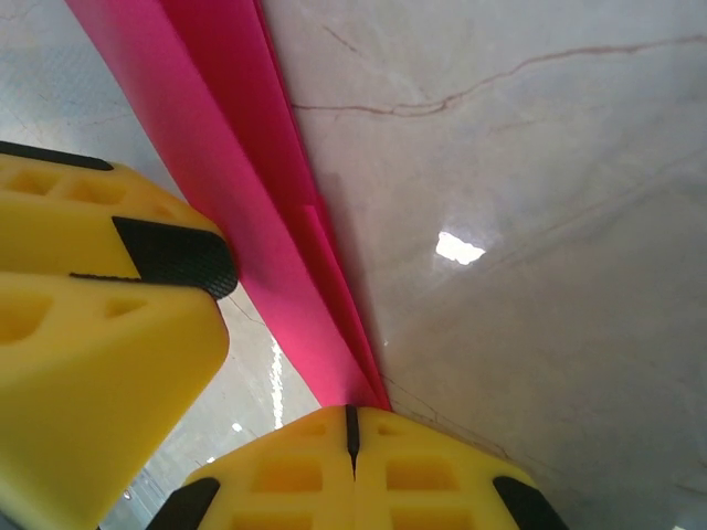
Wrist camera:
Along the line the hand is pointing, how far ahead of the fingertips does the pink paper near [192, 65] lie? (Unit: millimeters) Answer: 13
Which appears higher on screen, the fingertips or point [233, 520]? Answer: the fingertips
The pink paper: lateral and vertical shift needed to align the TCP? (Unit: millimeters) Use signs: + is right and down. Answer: -28, -71
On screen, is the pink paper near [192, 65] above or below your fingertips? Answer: above
